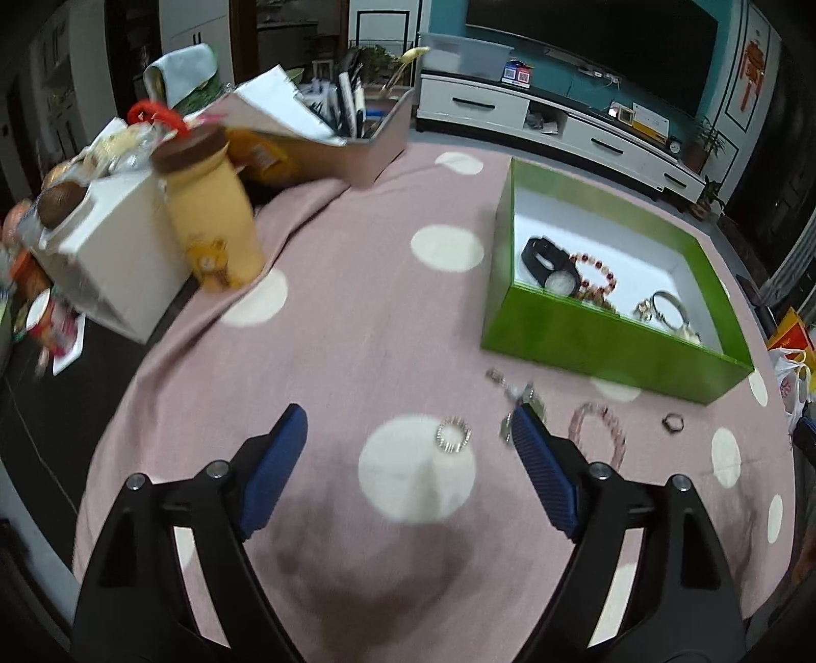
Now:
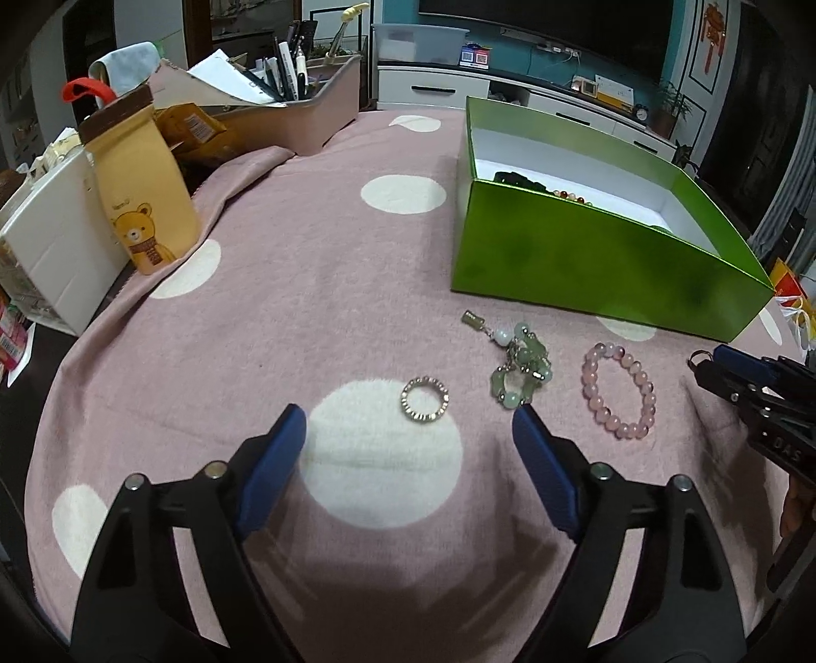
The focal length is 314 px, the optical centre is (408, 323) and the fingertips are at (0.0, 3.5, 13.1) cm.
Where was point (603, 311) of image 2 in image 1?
[598, 373]
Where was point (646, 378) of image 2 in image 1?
[621, 433]
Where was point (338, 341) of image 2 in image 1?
[388, 382]
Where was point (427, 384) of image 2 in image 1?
[455, 424]
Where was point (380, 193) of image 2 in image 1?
[427, 246]
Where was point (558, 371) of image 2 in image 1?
[552, 420]
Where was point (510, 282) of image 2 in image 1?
[527, 349]
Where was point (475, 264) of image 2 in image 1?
[502, 326]
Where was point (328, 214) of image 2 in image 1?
[381, 263]
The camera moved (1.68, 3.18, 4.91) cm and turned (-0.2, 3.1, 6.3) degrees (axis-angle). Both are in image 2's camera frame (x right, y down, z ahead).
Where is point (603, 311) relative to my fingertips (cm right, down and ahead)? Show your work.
Match in image 1: (598, 373)
Lens distortion: too large to triangulate
Depth ≈ 17.3 cm
Right of the camera ≈ 12.5 cm
Down from the camera ≈ -0.7 cm
From the fingertips = (right, down, depth) - fingertips = (12.5, -0.7, 17.3) - (0.0, 3.5, 13.1) = (12.5, -4.2, 4.2) cm
If I closed now, would that point be between the fingertips? no
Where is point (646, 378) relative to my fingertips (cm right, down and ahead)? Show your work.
Match in image 1: (621, 433)
Lens distortion: too large to triangulate
Depth ≈ 14.7 cm
Right of the camera ≈ 14.4 cm
Down from the camera ≈ 3.3 cm
From the fingertips = (right, down, depth) - fingertips = (14.4, 3.3, 14.7) - (0.0, 3.5, 13.1) = (14.4, -0.2, 1.6) cm
If I closed now, would that point be between the fingertips? no
